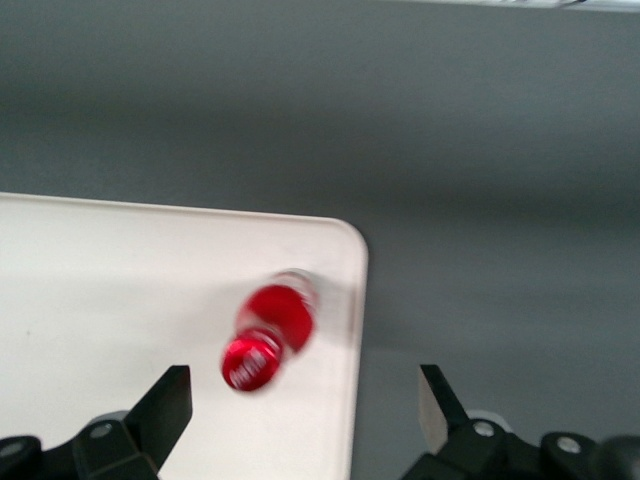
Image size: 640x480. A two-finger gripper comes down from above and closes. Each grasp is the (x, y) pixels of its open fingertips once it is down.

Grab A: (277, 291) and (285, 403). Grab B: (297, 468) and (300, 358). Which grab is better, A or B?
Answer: A

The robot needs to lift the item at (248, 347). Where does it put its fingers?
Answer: [[212, 333], [309, 352]]

